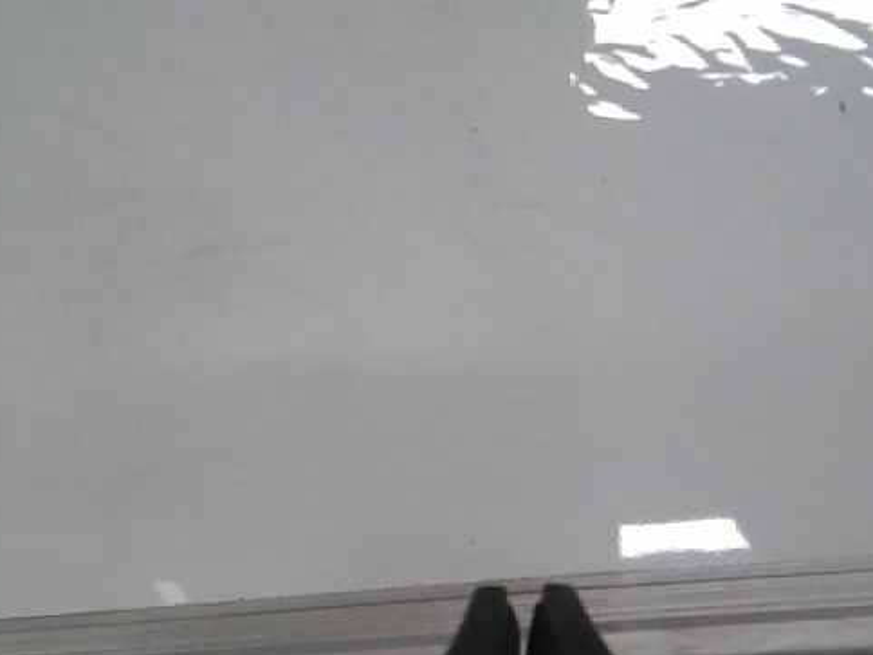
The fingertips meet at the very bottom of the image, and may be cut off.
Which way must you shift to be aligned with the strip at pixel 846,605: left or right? Right
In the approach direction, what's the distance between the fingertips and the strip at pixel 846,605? 2.2 in
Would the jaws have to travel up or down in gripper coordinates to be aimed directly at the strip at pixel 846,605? Down
